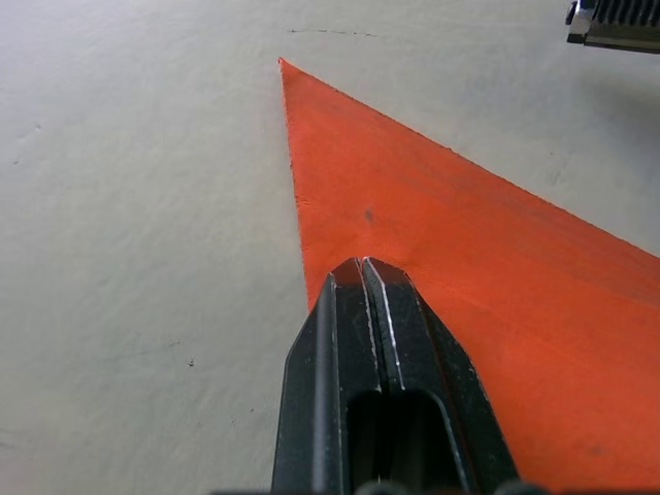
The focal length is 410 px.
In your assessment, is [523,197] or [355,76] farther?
[355,76]

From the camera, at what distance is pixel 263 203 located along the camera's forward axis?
114 millimetres

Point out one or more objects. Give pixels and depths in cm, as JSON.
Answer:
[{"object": "paper", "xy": [284, 67], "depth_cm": 13.7}]

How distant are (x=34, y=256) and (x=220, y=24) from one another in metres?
0.10

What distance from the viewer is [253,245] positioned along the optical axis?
0.11 m

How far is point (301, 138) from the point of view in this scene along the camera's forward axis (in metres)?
0.12

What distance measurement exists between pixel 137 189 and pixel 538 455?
120mm

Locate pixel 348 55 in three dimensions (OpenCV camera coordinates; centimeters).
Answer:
(0.6, -6.6, 14.0)

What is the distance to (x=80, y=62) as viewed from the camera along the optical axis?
143mm

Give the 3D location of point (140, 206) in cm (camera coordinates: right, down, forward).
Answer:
(-5.4, -1.1, 11.5)

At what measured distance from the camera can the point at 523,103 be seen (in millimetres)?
129

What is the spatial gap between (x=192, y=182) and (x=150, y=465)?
0.07 meters

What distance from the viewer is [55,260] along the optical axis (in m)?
0.11

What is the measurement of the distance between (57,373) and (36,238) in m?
0.04

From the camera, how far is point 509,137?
4.87 inches

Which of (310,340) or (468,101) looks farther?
(468,101)

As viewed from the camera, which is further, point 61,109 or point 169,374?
point 61,109

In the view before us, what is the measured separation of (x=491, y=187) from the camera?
0.12m
